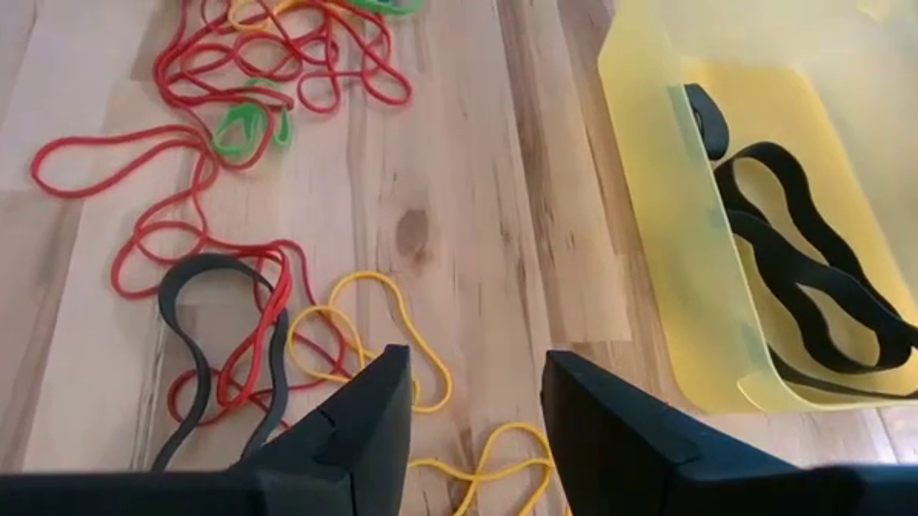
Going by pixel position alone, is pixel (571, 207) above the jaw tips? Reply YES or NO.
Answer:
YES
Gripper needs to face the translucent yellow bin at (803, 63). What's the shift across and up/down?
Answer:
24.9 centimeters to the right; 7.5 centimeters up
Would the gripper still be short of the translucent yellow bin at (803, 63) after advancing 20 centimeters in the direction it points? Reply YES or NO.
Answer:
YES
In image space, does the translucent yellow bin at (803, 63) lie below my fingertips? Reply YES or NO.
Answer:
NO
